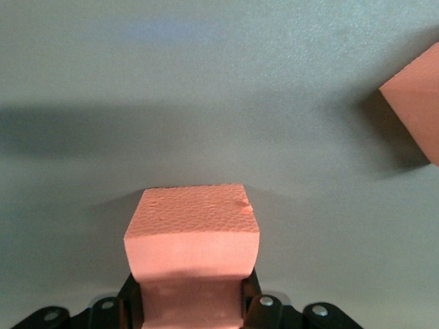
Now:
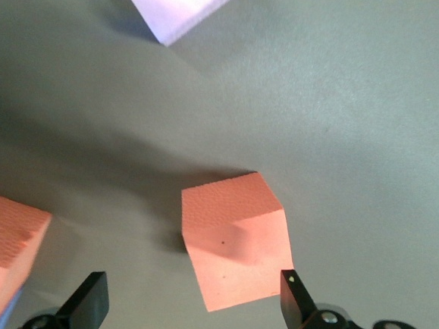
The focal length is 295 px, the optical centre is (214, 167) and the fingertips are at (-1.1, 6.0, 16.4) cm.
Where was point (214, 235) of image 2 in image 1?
out of view
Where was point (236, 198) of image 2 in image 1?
out of view
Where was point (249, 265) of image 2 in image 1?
out of view
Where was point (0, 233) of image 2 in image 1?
[216, 208]
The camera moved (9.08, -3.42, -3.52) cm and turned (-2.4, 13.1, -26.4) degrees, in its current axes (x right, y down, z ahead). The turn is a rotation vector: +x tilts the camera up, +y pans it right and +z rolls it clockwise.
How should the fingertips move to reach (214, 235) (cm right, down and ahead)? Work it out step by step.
In image 1: out of view, so can't triangulate
Depth by eye ~ 16.9 cm
Right of the camera = (x - centre x) * depth / focal length = (214 - 214) * 16.9 / 295 = 0.0 cm
Down from the camera = (y - centre y) * depth / focal length = (235 - 167) * 16.9 / 295 = 3.9 cm
Offset = (right, down, depth) - fingertips = (0.0, 3.9, 16.9) - (-1.1, 6.0, 16.4) = (1.1, -2.1, 0.5) cm
Between the fingers? no
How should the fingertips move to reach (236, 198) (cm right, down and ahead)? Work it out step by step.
In image 1: out of view, so can't triangulate
Depth by eye ~ 19.1 cm
Right of the camera = (x - centre x) * depth / focal length = (236 - 214) * 19.1 / 295 = 1.4 cm
Down from the camera = (y - centre y) * depth / focal length = (198 - 167) * 19.1 / 295 = 2.0 cm
Offset = (right, down, depth) - fingertips = (1.4, 2.0, 19.1) - (-1.1, 6.0, 16.4) = (2.5, -4.0, 2.7) cm
Between the fingers? no
